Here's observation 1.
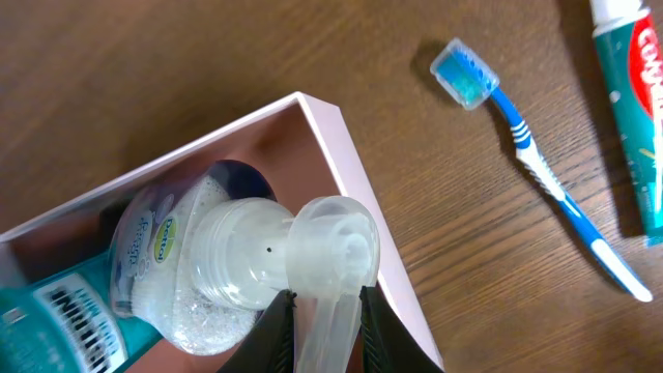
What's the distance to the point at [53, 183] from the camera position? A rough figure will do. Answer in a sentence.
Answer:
It's 11 inches away.
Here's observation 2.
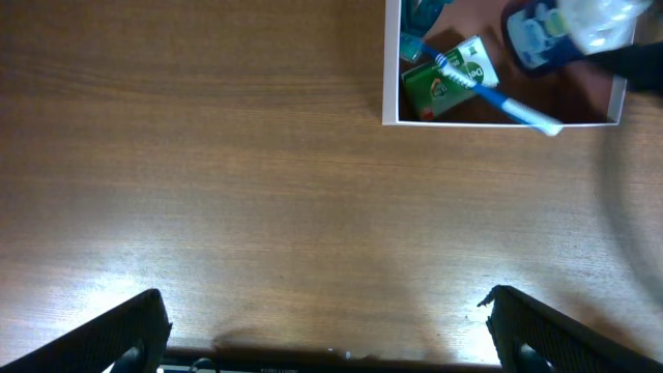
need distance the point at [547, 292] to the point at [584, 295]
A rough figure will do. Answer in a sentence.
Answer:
They're about 2 inches apart.
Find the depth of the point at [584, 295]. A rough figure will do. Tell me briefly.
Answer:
Close to 16 inches.
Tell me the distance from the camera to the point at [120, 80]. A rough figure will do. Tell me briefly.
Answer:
About 15 inches.
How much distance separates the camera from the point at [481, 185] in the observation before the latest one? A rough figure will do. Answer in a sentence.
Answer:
Its depth is about 8 inches.
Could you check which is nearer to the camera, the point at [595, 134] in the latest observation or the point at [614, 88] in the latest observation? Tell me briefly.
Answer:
The point at [614, 88] in the latest observation, it seems.
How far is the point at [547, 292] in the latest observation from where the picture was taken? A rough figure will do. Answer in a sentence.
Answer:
I'd estimate 16 inches.
